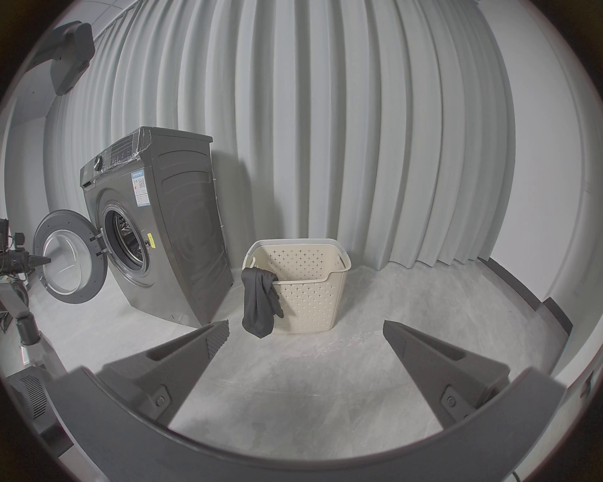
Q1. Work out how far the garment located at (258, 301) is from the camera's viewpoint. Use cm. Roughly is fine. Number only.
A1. 48

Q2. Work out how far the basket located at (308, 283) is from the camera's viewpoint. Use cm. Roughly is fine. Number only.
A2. 53

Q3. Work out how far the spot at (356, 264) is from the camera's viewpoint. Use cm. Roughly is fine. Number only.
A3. 109

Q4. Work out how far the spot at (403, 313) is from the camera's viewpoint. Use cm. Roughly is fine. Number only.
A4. 73

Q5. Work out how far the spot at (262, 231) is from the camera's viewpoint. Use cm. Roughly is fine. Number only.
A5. 97

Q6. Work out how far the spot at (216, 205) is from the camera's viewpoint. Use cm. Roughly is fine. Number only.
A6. 76

